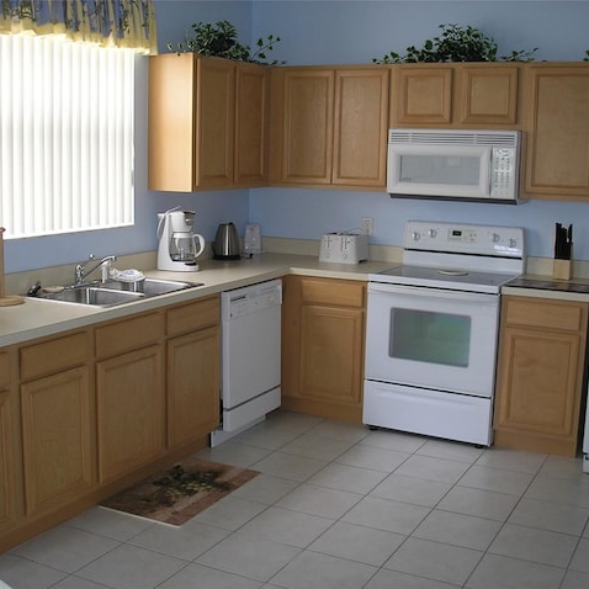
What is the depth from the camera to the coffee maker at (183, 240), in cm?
495.3
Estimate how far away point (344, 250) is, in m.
5.46
